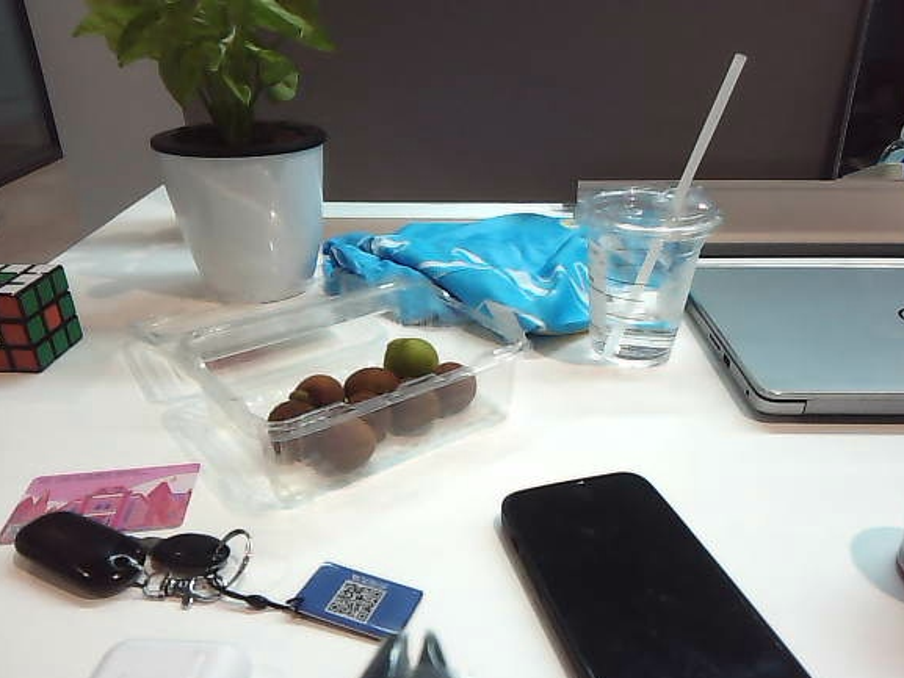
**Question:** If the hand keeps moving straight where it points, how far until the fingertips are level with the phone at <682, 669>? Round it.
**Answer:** About 0.12 m.

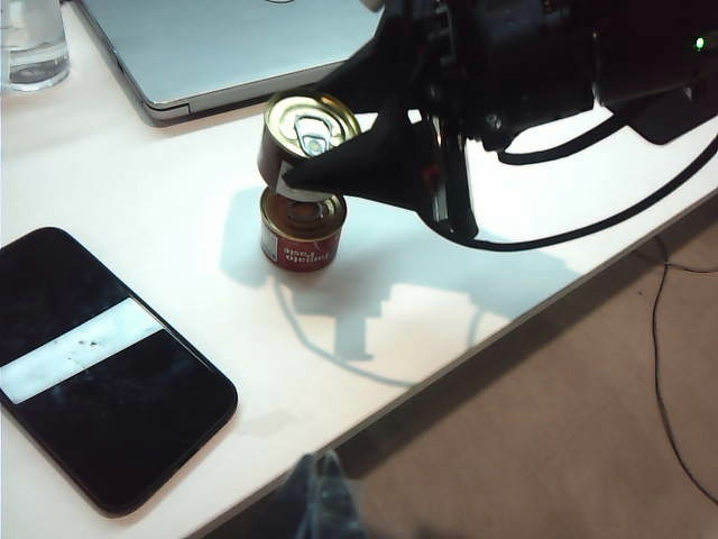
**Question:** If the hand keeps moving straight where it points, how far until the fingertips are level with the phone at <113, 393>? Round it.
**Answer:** About 0.13 m.

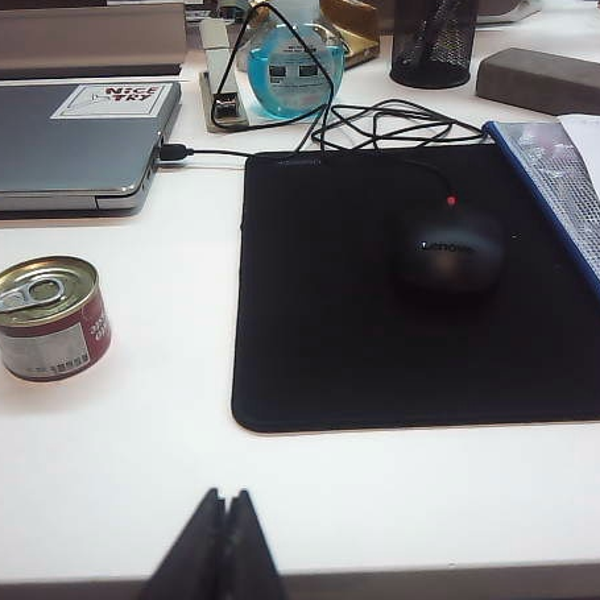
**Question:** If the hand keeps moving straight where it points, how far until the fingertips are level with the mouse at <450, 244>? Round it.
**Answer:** About 0.22 m.

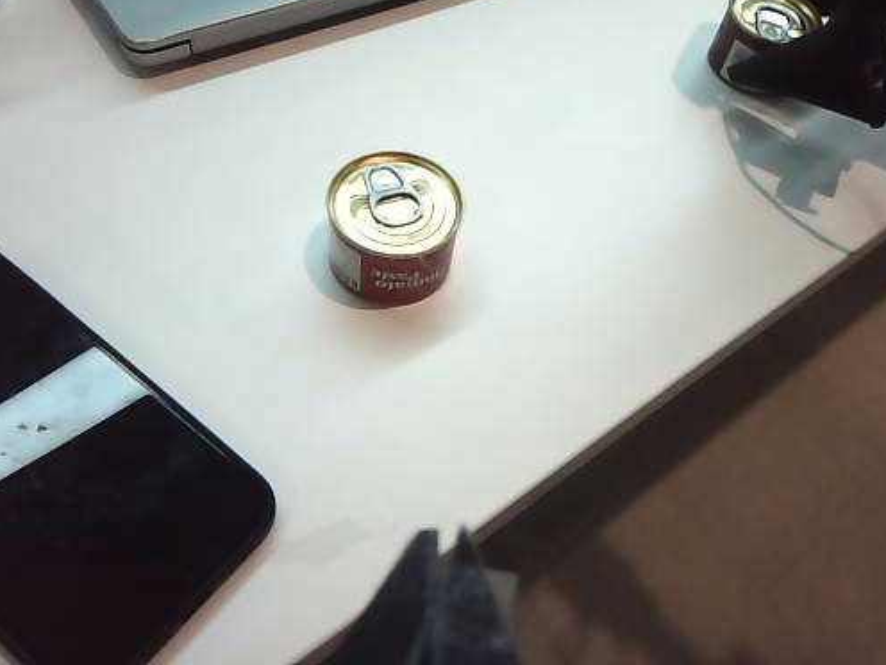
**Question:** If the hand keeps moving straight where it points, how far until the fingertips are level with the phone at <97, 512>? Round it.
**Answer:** About 0.12 m.

